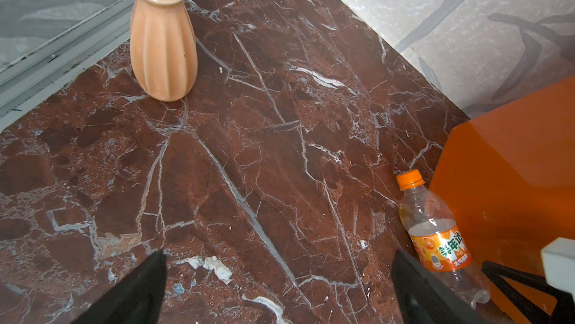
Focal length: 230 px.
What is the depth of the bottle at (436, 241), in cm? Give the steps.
Real size ~ 5.6 cm
Endpoints: (417, 252), (458, 230)
Size in pixels = sqrt((458 - 417)**2 + (252 - 230)**2) = 47 px
Distance = focal length * real size / size in pixels = 230 * 5.6 / 47 = 27.4 cm
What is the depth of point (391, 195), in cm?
33.7
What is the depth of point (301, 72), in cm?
34.8
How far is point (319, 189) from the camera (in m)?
0.29
